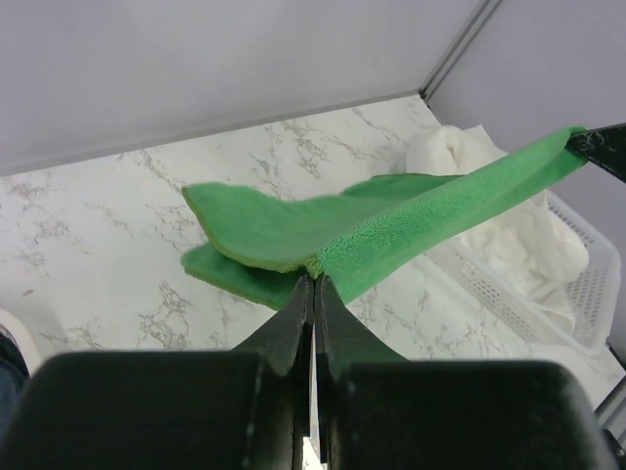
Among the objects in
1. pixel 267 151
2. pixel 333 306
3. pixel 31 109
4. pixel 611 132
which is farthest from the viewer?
pixel 267 151

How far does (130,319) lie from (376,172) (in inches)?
19.01

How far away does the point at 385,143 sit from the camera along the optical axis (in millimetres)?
776

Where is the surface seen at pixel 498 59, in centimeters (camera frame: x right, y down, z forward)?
(36.8, -36.2, 77.7)

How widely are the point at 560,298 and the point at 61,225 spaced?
803mm

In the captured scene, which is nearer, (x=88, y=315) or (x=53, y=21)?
(x=53, y=21)

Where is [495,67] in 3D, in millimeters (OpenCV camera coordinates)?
(366, -350, 786)

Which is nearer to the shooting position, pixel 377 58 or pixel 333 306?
pixel 333 306

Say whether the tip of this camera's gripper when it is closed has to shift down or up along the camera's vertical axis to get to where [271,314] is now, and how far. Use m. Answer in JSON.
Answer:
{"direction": "down", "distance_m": 0.091}

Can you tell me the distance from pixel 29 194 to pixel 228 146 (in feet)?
0.947

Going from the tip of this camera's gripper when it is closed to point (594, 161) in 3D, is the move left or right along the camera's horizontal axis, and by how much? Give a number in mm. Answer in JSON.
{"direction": "right", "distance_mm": 231}

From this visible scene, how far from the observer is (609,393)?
26.32 inches

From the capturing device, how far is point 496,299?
2.057 feet

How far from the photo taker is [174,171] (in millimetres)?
592

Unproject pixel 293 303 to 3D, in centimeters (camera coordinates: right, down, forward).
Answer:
(-0.7, 2.0, 11.3)

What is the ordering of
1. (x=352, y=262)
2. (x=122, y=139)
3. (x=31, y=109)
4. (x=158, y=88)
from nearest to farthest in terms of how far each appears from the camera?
(x=352, y=262)
(x=31, y=109)
(x=158, y=88)
(x=122, y=139)

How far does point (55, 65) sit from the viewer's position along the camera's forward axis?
42.9 centimetres

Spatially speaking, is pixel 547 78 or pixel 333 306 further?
pixel 547 78

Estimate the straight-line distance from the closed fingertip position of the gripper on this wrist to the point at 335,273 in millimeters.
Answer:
9

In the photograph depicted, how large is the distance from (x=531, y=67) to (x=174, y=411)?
2.902 ft

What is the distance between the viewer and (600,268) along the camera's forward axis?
2.237 ft

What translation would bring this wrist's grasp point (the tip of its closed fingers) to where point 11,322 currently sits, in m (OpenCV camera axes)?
(-0.298, 0.066, 0.221)

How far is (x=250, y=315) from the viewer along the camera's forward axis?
0.526 meters

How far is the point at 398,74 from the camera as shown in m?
0.814

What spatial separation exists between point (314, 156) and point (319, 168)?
0.029m

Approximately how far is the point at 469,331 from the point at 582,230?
300 millimetres

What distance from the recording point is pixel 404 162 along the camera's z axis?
768 millimetres
